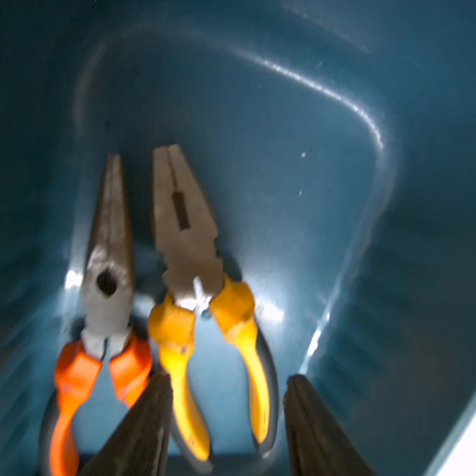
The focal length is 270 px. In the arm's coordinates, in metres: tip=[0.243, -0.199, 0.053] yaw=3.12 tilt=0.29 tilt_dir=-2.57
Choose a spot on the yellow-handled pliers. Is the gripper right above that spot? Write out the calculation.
Yellow-handled pliers: at (200, 289)
Spot straight below the gripper: (210, 319)
Gap right in the image ≈ -0.007 m
Gap up in the image ≈ 0.025 m
Image right, in the arm's axes = (cos(yaw), sin(yaw)) = (cos(3.12), sin(3.12)) = (-1.000, 0.022)
Image up, in the arm's axes = (-sin(yaw), cos(yaw)) = (-0.022, -1.000)
Move = gap right · image right + gap up · image up = -0.007 · (-1.000, 0.022) + 0.025 · (-0.022, -1.000) = (0.006, -0.025) m
Target = tip + move = (0.243, -0.199) + (0.006, -0.025) = (0.249, -0.224) m
Distance to move = √(0.006² + (-0.025)²) = 0.026 m
Lined up (within 0.02 m)? 0.026 ≥ 0.02, so no
